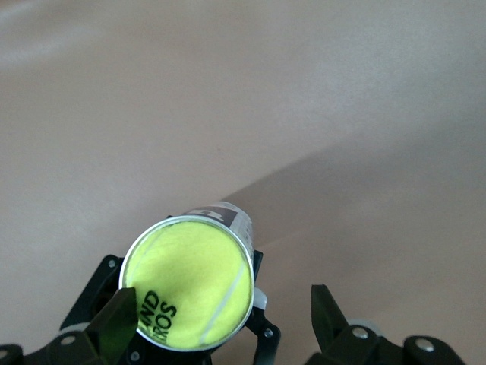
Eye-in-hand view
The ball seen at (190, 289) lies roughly 1.0in from the fingertips.
